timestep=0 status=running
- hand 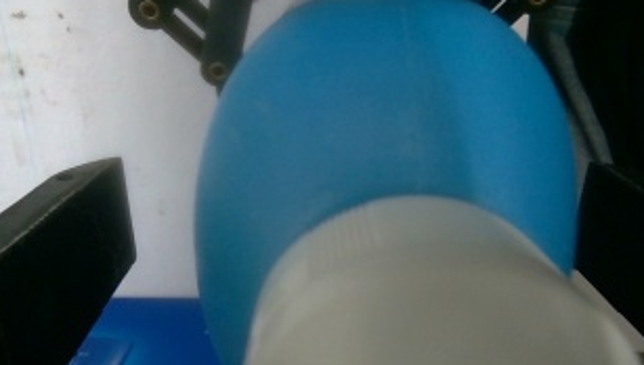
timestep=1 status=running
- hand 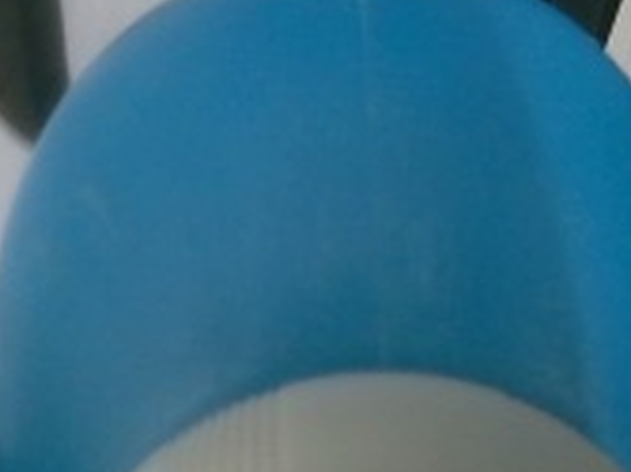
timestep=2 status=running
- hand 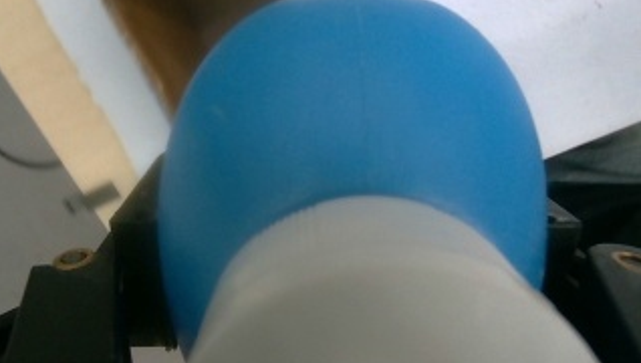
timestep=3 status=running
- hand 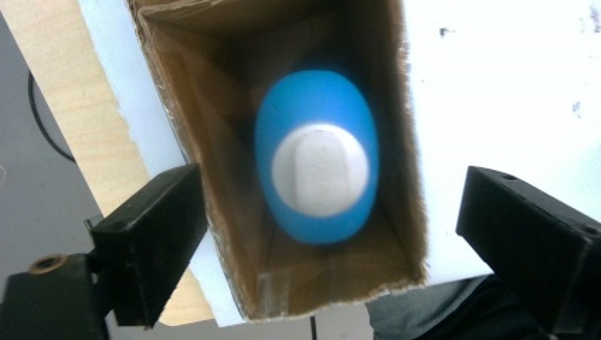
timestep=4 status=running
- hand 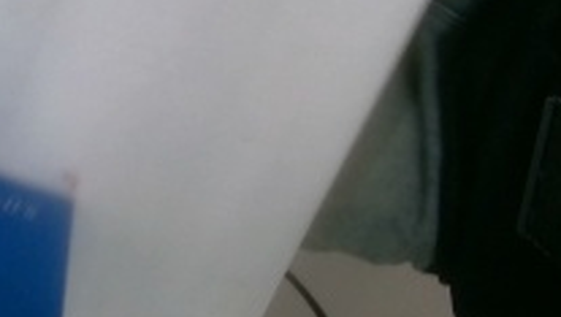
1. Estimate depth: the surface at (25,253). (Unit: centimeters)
25.5 cm
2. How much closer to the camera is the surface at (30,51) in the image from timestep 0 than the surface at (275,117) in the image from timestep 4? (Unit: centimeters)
8.4 cm
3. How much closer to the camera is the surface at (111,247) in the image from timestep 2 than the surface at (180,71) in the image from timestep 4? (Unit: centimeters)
22.4 cm
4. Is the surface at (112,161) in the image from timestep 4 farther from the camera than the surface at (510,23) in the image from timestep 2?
No
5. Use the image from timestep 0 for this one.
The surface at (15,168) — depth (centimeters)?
27.4 cm
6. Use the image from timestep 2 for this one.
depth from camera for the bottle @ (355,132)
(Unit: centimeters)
7.8 cm
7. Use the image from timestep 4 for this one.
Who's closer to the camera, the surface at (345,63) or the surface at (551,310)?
The surface at (345,63)
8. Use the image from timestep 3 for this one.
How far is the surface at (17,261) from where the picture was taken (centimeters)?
122.2 cm
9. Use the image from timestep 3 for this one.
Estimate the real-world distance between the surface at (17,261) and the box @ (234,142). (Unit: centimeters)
154.4 cm
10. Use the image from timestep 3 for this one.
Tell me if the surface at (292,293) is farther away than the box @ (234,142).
No
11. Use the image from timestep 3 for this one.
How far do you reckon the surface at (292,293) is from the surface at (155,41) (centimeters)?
13.8 cm
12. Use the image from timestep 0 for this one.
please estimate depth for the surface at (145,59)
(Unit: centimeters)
25.6 cm
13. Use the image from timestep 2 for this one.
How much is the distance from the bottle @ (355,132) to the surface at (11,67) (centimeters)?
46.7 cm
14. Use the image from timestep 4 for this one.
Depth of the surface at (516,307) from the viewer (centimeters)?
45.8 cm
